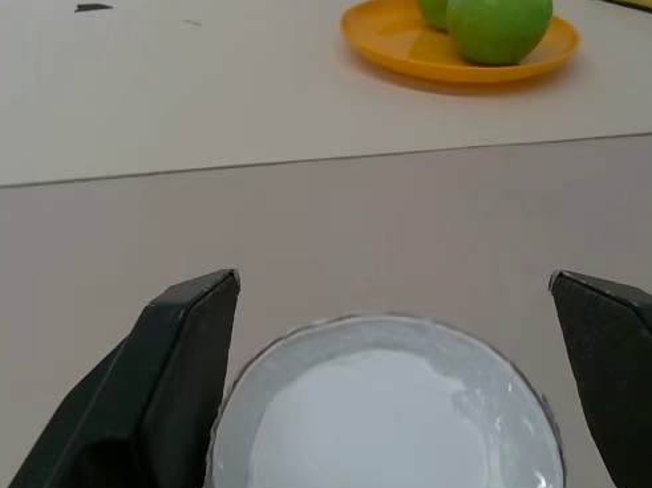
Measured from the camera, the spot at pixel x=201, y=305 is 0.083 m away.
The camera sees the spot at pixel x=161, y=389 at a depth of 0.067 m.
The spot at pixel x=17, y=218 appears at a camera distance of 0.268 m.
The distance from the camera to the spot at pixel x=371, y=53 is 0.401 m.
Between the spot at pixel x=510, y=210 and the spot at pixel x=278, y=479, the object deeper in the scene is the spot at pixel x=510, y=210.
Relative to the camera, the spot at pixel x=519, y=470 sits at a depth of 0.068 m.
